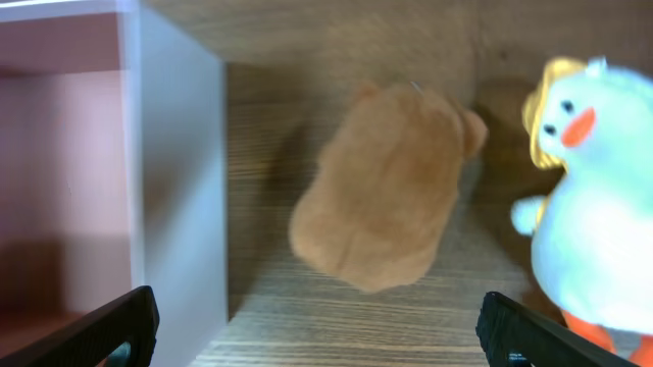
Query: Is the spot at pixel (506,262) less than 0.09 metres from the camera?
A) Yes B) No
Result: B
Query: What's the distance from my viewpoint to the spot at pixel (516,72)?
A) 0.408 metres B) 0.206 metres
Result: B
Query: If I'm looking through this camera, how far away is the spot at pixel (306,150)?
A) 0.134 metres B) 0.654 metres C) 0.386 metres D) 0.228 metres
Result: D
